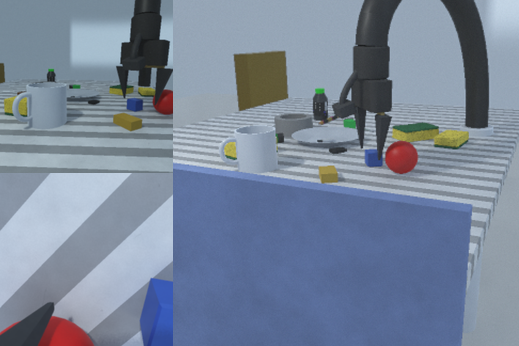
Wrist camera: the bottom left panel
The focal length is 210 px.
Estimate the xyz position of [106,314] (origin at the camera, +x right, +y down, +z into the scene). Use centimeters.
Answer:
(1.4, 3.6, 14.0)

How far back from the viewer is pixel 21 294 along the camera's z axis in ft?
0.470

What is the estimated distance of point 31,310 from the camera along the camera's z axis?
0.146 metres

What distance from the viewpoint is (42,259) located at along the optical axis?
13.3cm

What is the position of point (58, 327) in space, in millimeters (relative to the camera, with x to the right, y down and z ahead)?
(-13, 35, 111)

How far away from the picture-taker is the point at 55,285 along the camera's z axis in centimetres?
13.8

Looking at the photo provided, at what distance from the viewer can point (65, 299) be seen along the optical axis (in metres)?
0.140

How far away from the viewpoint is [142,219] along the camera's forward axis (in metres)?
0.115

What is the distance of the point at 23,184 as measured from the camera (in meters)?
0.119

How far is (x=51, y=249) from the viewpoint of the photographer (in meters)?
0.130

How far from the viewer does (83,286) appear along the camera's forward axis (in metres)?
0.135
